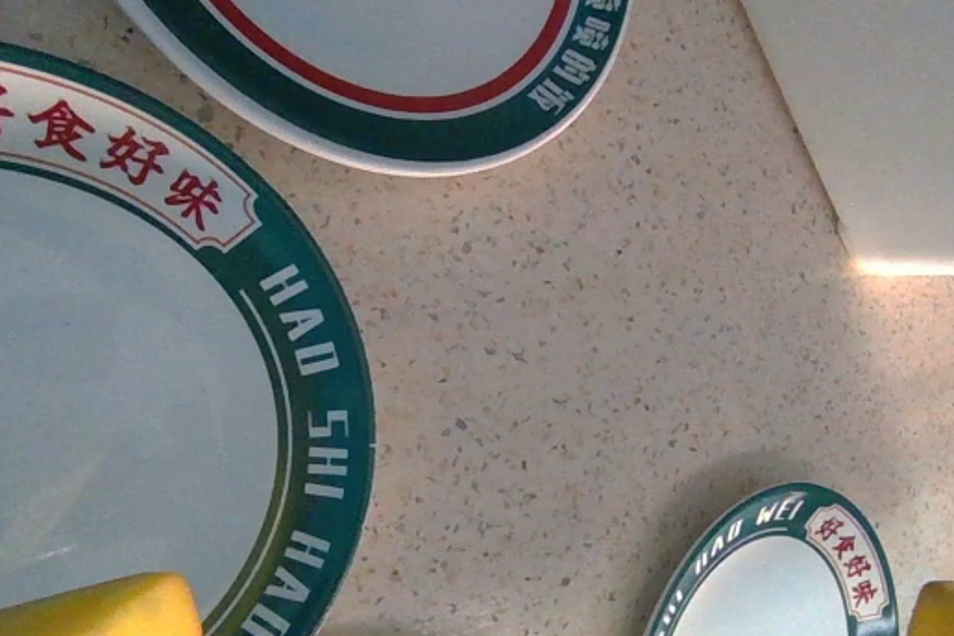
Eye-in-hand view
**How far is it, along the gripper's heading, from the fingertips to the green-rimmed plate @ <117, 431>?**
3.2 in.

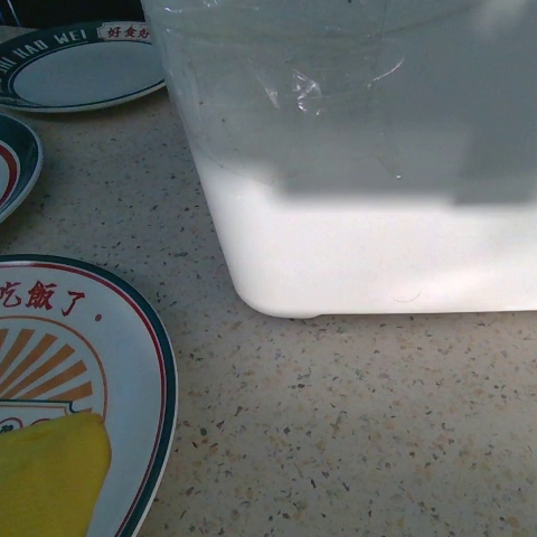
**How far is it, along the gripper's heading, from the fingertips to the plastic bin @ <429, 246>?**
3.4 in.

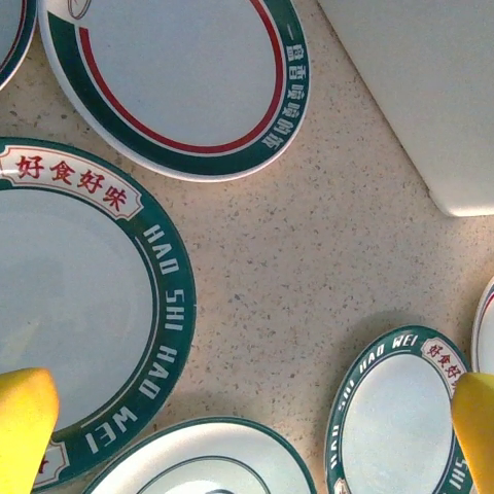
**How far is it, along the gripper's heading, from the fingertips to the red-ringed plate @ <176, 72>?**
8.6 in.

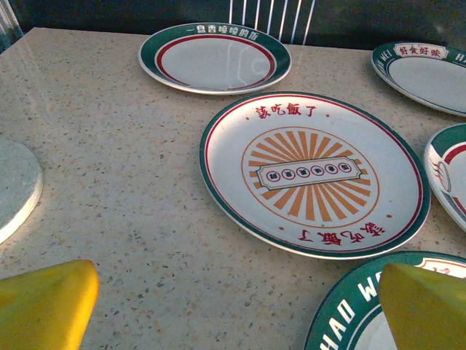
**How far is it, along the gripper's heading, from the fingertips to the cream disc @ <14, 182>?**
4.2 in.

